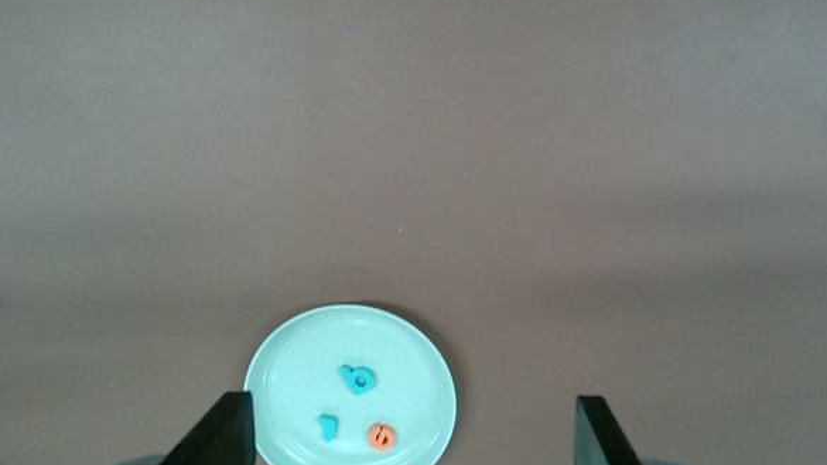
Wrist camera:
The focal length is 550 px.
**The blue plate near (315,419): still ahead of the fingertips after they advance 20 cm in the direction they face? Answer yes or no.**
yes

**Determine the lateral and vertical displacement of the end effector required to align it with the blue plate in the tool frame. Measure in centimetres.**
left by 12.2 cm, down by 18.6 cm

